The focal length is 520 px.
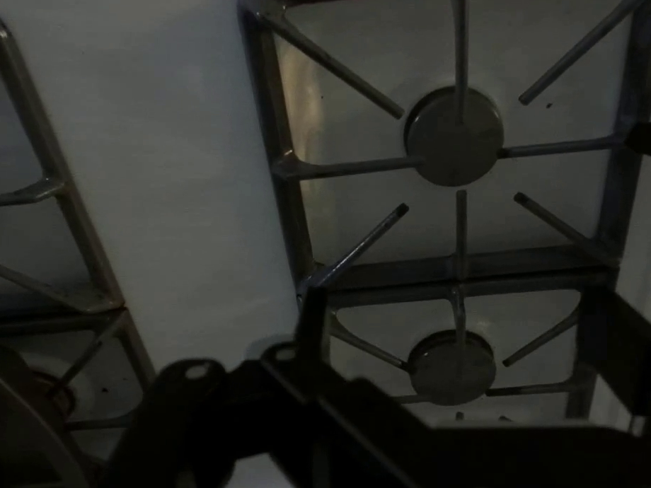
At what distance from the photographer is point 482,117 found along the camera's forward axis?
0.34 m

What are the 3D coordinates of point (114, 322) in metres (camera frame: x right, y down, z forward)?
(-0.173, 0.065, 0.441)

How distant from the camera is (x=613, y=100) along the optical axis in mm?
345

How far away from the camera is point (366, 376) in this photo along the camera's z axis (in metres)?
0.49

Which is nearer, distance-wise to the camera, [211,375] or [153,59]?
[211,375]

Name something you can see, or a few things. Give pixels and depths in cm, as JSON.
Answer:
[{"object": "burner", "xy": [451, 368], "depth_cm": 46.5}]

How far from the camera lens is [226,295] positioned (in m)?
0.44

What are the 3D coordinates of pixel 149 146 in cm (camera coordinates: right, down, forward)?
(-12.2, -6.8, 37.3)

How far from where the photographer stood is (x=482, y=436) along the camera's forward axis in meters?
0.09

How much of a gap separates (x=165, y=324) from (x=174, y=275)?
5.4 centimetres

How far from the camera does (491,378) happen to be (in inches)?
18.48

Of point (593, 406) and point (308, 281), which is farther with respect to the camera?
point (593, 406)

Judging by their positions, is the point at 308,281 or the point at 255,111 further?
the point at 308,281

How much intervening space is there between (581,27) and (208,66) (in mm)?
241

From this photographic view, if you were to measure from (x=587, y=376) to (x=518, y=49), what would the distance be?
307mm

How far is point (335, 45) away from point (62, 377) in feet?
1.17

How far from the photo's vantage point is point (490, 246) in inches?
16.07

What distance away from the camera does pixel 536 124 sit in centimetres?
35.6
